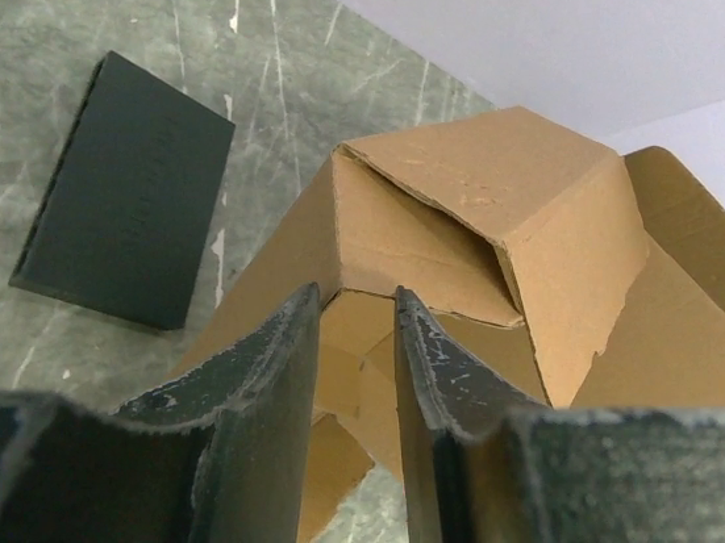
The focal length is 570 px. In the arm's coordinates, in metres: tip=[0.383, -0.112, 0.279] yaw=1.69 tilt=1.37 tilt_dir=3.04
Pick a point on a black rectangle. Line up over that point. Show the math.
Black rectangle: pixel (112, 253)
Going straight down, the gripper lands at: (14, 377)
Gap right in the image ~ 0.029 m
Gap up in the image ~ 0.075 m
Image right, in the arm's axes = (cos(yaw), sin(yaw)) = (cos(1.69), sin(1.69)) = (-0.119, 0.993)
Image up, in the arm's axes = (-sin(yaw), cos(yaw)) = (-0.993, -0.119)
Move = gap right * image right + gap up * image up = 0.029 * (-0.119, 0.993) + 0.075 * (-0.993, -0.119) = (-0.078, 0.020) m
New position = tip + move = (0.383, -0.112) + (-0.078, 0.020) = (0.305, -0.092) m
Length of the move = sqrt((-0.078)**2 + 0.020**2) = 0.081 m
Lined up before the move (within 0.02 m)? 0.081 >= 0.02, so no
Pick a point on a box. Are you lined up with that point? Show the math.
Box: pixel (580, 263)
Going straight down, the gripper lands at: (14, 377)
Gap right in the image ~ 0.122 m
Gap up in the image ~ 0.039 m
Image right, in the arm's axes = (cos(yaw), sin(yaw)) = (cos(1.69), sin(1.69)) = (-0.119, 0.993)
Image up, in the arm's axes = (-sin(yaw), cos(yaw)) = (-0.993, -0.119)
Move = gap right * image right + gap up * image up = 0.122 * (-0.119, 0.993) + 0.039 * (-0.993, -0.119) = (-0.053, 0.117) m
New position = tip + move = (0.383, -0.112) + (-0.053, 0.117) = (0.330, 0.005) m
Length of the move = sqrt((-0.053)**2 + 0.117**2) = 0.128 m
Lined up (within 0.02 m)? 0.128 >= 0.02, so no
